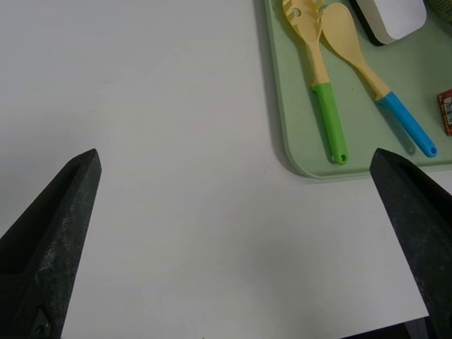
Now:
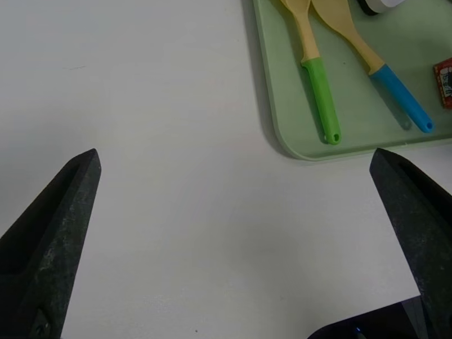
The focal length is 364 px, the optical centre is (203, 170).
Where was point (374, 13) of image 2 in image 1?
[381, 44]
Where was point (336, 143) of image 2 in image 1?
[344, 163]
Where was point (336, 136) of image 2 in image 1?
[343, 157]
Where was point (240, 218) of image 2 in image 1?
[249, 231]
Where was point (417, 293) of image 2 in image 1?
[421, 309]
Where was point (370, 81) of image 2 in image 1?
[376, 106]
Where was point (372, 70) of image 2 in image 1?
[378, 96]
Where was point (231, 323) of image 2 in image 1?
[237, 333]
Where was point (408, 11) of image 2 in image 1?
[413, 43]
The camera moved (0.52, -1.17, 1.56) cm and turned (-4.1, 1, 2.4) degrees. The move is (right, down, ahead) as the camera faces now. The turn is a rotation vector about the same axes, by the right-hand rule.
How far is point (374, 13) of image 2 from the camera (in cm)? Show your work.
In image 1: (381, 44)
Lens distortion: small
Corrected for the turn = (381, 44) rotated by (4.1, -1, -2.4) degrees = (372, 8)
Disparity in y = 8 − 13 = -5 px, too small to triangulate
Estimated depth ≈ 35.0 cm
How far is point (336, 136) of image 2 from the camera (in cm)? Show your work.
In image 1: (343, 157)
Lens distortion: small
Corrected for the turn = (343, 157) rotated by (4.1, -1, -2.4) degrees = (335, 125)
Disparity in y = 125 − 136 = -11 px
Pixels from centre = 125 − 170 = -45 px
Depth = (focal length × move down − pixels from centre × move ahead) / disparity = (364 × (-1.17) − (-45) × 1.56) / (-11) = (-425.88 − (-70.2)) / (-11) = -355.68 / (-11) = 32.3 cm
